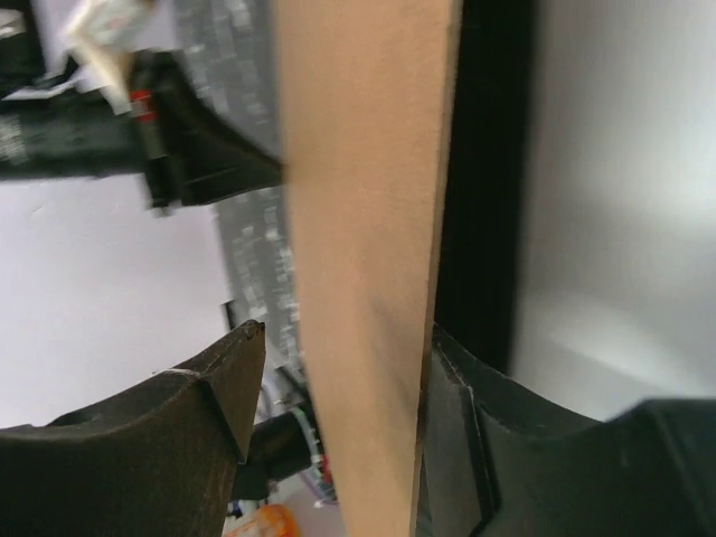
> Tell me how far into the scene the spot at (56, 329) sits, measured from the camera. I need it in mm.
641
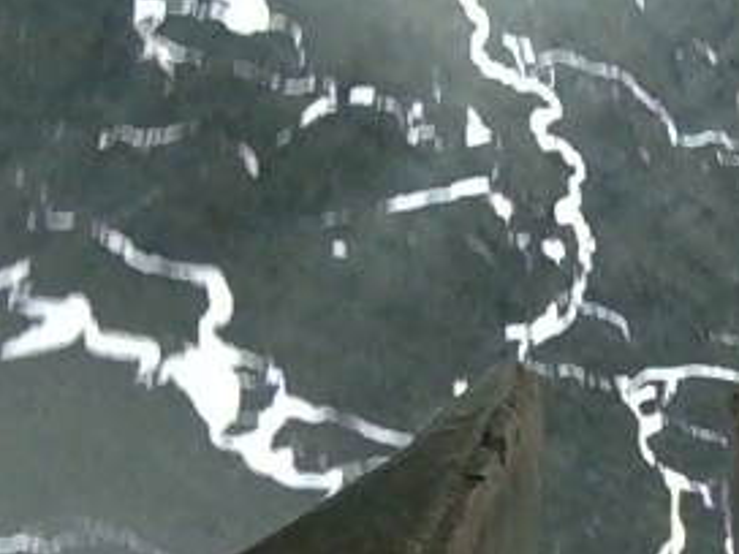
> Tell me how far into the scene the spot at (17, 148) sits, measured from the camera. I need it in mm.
178
